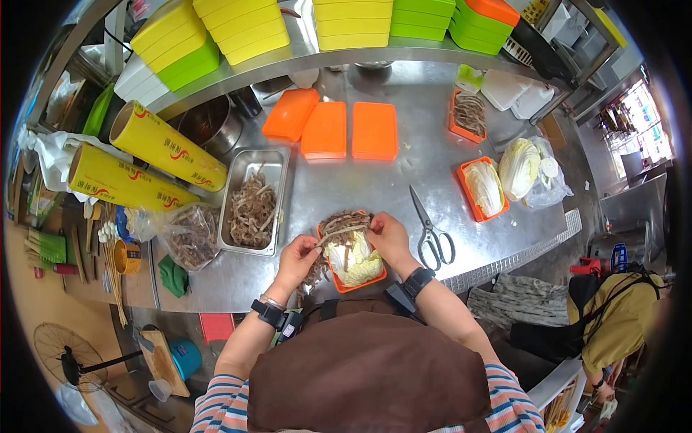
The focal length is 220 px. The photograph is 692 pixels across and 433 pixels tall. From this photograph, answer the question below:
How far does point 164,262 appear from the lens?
1.544ft

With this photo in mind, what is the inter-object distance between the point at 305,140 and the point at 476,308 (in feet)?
4.274

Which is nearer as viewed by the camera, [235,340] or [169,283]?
[235,340]

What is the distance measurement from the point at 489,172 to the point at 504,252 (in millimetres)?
241

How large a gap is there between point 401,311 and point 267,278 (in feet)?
1.071

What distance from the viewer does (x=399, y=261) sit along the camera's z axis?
0.414 meters

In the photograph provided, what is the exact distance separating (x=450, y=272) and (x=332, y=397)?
0.442 metres

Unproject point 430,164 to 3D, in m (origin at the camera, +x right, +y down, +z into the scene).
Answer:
(0.240, -0.142, 0.560)

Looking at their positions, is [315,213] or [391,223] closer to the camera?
[391,223]

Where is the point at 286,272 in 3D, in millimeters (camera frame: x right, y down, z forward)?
(-109, 110, 415)

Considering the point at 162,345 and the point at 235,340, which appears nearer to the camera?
the point at 235,340

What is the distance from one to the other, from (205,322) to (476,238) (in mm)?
1292

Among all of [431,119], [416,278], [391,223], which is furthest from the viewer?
[431,119]

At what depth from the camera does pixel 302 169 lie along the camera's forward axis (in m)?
0.571

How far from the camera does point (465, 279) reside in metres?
1.258

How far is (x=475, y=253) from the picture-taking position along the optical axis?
1.682 ft

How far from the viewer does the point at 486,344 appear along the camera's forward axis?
0.256m

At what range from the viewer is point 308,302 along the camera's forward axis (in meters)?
0.510

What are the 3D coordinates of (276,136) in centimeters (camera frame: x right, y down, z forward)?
(-16.6, -20.0, 51.5)

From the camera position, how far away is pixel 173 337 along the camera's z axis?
40.35 inches

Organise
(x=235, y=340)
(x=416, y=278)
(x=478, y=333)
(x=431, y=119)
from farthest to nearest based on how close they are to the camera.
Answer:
(x=431, y=119)
(x=416, y=278)
(x=235, y=340)
(x=478, y=333)

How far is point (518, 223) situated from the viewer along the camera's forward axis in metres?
0.529

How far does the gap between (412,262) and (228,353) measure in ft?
1.256
